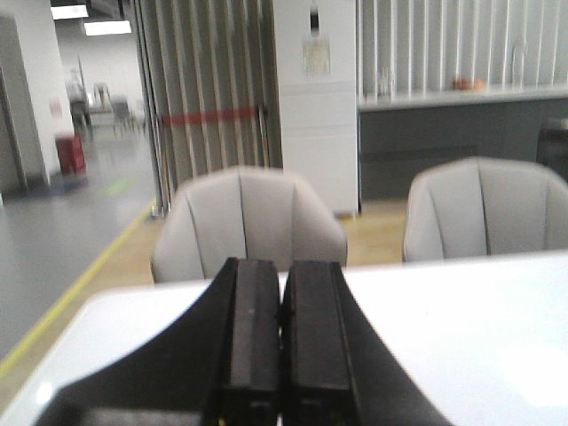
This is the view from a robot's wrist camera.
(1) I'd like to know which is nearer the camera: the spot at pixel (x=485, y=174) or the spot at pixel (x=516, y=290).
(A) the spot at pixel (x=485, y=174)
(B) the spot at pixel (x=516, y=290)
Solution: B
(2) From the viewpoint of this shot, is the spot at pixel (x=493, y=319) under 2 metres away?
(A) No
(B) Yes
Solution: B
(3) Report the point-to-point distance between the spot at pixel (x=493, y=319) and the spot at pixel (x=288, y=401).
(A) 0.53 metres
(B) 0.75 metres
(C) 0.38 metres
Solution: B
